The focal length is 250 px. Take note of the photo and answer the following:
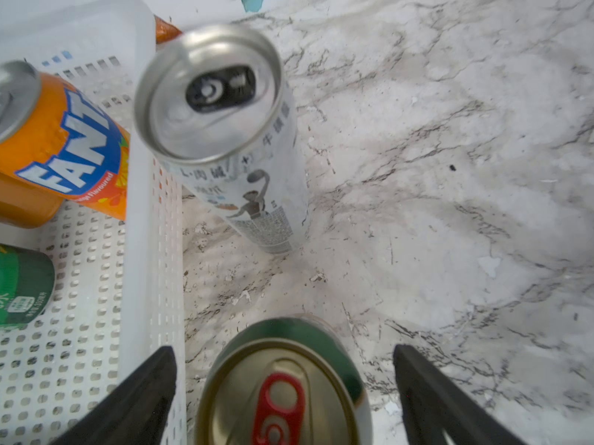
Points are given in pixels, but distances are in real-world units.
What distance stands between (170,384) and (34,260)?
211mm

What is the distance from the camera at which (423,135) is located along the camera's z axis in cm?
23.2

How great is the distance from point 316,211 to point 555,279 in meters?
0.174

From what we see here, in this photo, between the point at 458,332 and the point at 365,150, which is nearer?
the point at 458,332

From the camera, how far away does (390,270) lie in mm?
202

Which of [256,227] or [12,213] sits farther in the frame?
[12,213]

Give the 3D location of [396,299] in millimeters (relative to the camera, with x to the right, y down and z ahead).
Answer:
(74, 54, 195)

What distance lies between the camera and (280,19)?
293mm

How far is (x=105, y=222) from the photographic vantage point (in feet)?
0.760

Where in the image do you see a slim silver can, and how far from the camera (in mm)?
(229,127), 79 mm

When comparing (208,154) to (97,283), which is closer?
(208,154)

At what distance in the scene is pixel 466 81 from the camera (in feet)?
0.800

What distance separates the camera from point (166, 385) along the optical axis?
0.089 meters

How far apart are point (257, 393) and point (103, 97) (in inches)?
10.23

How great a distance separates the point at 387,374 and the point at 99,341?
23.2 cm

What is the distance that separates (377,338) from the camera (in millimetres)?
189

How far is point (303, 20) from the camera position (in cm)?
28.8

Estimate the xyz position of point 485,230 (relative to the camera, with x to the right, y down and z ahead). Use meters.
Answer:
(0.144, 0.006, 0.204)
